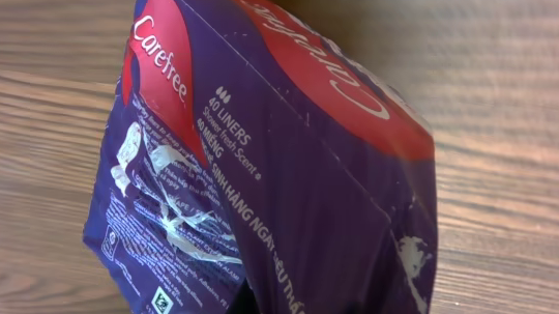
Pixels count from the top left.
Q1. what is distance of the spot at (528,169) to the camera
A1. Approximately 16.2 centimetres.

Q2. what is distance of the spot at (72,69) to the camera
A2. Approximately 17.8 centimetres.

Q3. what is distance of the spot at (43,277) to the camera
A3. Approximately 26.7 centimetres.

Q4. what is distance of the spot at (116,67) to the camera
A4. Approximately 17.3 centimetres.

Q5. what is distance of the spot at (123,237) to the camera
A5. Approximately 12.5 centimetres.

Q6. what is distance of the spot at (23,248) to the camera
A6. Approximately 25.4 centimetres.

